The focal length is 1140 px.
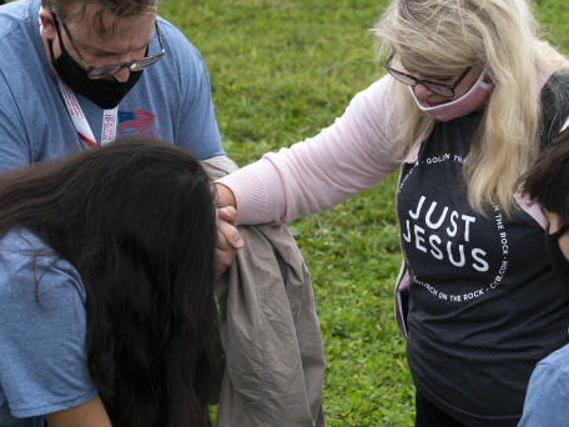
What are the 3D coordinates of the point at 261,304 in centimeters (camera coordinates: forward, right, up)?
(281, -6, -22)

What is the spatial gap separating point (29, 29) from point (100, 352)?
1.01 m

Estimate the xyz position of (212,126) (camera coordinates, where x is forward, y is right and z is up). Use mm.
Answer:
(3128, -195, 235)

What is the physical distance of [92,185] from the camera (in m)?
2.08

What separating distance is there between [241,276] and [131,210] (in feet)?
2.50

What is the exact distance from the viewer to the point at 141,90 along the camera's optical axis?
2930mm

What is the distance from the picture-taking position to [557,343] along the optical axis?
2.60 meters

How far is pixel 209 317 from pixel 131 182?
34cm

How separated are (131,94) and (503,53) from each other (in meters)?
0.97

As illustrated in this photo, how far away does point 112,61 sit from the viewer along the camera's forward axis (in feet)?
8.95

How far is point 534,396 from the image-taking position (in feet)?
6.20

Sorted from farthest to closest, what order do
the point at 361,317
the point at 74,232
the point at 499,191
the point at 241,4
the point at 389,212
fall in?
the point at 241,4 > the point at 389,212 > the point at 361,317 > the point at 499,191 > the point at 74,232

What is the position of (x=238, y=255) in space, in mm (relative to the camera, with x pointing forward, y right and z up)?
(2803, -112, -103)

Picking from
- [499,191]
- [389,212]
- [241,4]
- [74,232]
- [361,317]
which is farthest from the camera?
[241,4]

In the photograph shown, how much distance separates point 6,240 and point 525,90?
3.78ft

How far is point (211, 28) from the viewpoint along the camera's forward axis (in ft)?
27.4

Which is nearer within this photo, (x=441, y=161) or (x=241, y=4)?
(x=441, y=161)

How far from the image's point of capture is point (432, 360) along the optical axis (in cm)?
281

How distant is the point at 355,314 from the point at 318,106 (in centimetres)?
240

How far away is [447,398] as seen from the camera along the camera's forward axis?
282cm

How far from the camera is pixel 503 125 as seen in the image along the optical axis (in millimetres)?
2469

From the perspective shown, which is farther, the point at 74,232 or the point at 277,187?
the point at 277,187

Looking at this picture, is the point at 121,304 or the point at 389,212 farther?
the point at 389,212
